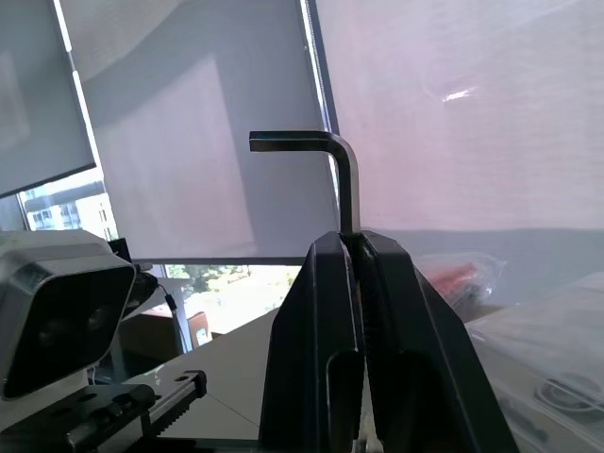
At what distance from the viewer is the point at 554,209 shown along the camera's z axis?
2.094 feet

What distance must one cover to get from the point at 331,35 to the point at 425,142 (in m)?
0.319

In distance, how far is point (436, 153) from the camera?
750 mm

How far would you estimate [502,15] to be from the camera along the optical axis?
2.017 feet

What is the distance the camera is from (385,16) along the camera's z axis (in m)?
0.739

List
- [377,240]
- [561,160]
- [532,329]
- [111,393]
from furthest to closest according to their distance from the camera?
[561,160]
[532,329]
[111,393]
[377,240]

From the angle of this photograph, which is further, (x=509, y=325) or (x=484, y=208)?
(x=484, y=208)

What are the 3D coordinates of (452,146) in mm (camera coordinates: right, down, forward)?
(301, -152, 727)

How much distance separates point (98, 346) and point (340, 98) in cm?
80.8

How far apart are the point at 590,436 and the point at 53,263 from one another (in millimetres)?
342

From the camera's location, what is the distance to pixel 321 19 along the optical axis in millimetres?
827

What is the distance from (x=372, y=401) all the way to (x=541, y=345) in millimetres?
291

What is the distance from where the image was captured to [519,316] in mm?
338

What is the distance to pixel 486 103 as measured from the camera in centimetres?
66.7

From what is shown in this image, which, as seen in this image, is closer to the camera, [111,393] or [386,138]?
[111,393]

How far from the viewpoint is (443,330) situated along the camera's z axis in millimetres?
63

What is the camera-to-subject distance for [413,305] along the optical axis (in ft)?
0.217

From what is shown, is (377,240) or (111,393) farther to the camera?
(111,393)

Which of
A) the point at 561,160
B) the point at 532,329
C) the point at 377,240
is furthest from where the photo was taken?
the point at 561,160

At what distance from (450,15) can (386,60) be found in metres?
0.141

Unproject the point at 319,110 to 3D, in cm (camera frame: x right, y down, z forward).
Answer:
(5.0, -27.5, 90.1)

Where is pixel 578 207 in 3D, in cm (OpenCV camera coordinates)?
(46.4, -2.8, 61.2)

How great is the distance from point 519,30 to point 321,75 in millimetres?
404
